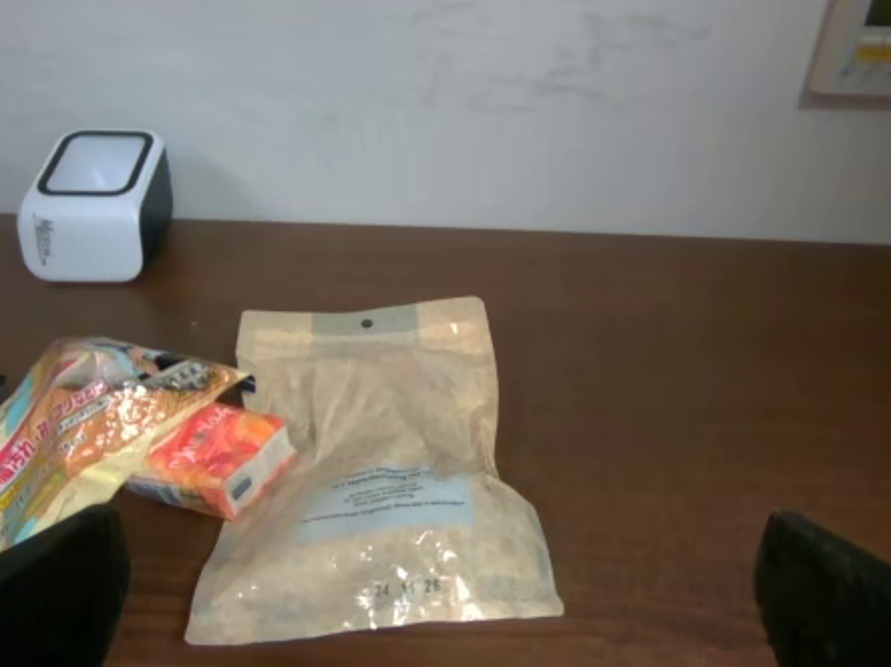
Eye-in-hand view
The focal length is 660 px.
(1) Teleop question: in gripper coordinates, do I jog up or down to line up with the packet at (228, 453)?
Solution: Down
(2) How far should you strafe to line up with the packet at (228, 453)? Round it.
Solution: Left 10 cm
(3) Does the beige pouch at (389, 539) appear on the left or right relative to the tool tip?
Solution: Left
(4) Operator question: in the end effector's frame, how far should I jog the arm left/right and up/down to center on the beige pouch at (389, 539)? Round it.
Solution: Left 2 cm, down 13 cm
